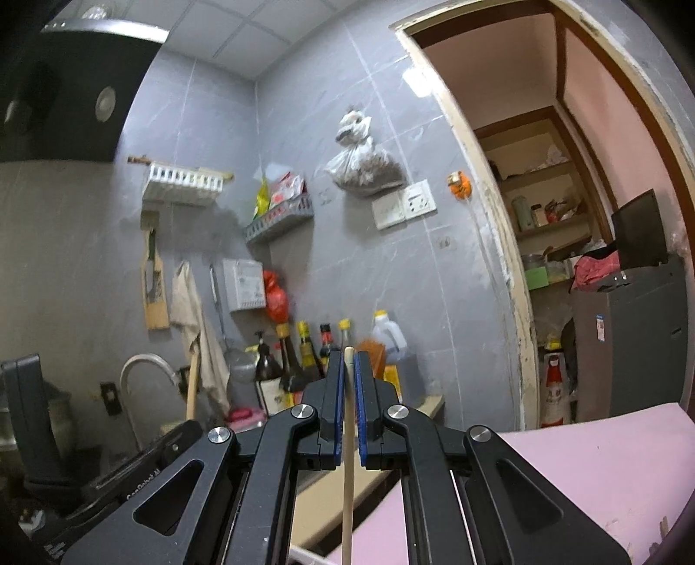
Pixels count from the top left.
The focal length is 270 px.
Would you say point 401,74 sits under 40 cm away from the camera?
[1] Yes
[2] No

[2] No

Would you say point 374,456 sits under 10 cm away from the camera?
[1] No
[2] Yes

[2] Yes

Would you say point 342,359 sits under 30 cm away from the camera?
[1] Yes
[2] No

[1] Yes

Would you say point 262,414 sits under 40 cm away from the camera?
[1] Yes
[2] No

[2] No

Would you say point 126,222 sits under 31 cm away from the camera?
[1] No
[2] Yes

[1] No

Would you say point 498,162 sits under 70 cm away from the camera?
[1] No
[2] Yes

[1] No

